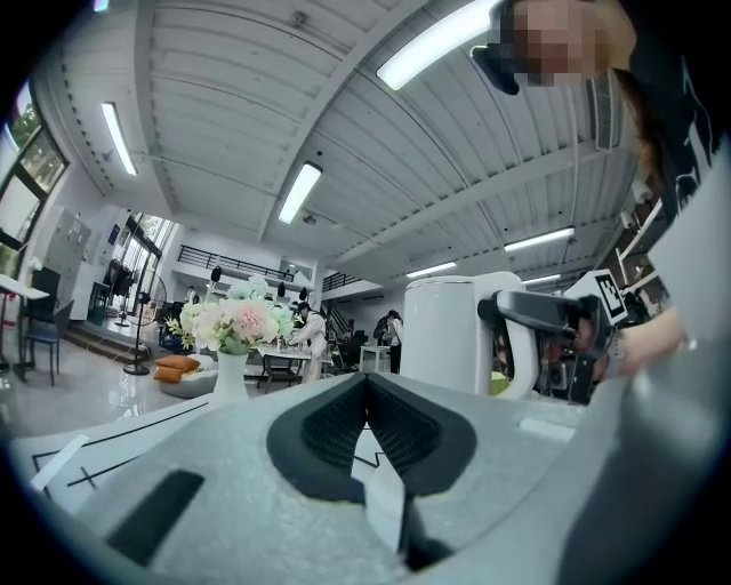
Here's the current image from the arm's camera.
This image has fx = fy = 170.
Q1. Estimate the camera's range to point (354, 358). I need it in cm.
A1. 410.0 centimeters

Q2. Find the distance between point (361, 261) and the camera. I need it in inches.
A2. 168.7 inches

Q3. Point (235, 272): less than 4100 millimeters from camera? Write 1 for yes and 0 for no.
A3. 1

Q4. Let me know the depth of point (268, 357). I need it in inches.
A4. 76.2 inches

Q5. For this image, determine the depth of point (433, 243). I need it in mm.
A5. 3333 millimeters

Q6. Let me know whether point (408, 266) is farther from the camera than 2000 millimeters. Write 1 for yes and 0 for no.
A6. 1

